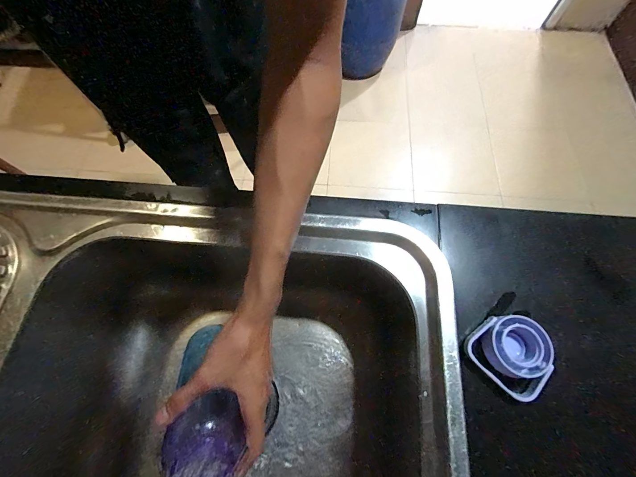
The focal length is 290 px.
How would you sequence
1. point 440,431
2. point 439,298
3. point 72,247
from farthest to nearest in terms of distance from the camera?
point 72,247 > point 439,298 > point 440,431

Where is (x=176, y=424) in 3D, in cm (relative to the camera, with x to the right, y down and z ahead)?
(-14.0, 18.4, 28.5)

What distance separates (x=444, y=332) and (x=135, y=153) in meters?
2.059

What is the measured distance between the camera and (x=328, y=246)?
0.370 m

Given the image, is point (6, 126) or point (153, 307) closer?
point (153, 307)

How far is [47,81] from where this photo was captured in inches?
63.77

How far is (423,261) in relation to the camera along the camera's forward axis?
356 mm

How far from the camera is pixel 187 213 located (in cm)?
38.5

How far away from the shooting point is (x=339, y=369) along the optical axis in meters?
0.482

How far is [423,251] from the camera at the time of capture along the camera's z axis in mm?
359

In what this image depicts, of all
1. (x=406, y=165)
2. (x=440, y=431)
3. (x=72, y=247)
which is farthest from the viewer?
(x=406, y=165)

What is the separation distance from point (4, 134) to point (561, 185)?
9.504 feet

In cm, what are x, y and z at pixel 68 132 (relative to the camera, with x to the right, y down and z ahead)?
(-141.4, -60.2, 163.4)

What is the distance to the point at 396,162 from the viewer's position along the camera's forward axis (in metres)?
1.526

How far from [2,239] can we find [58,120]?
1772mm

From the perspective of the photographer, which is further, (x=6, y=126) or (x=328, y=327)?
(x=6, y=126)

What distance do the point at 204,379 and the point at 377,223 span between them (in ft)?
0.867

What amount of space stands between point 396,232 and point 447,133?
1704 millimetres

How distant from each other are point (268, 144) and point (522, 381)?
0.356 meters

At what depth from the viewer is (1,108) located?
60.81 inches

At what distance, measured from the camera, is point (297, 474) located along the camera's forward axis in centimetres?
42.8

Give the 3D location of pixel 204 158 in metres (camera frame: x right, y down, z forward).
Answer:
(-0.255, -0.181, 0.648)
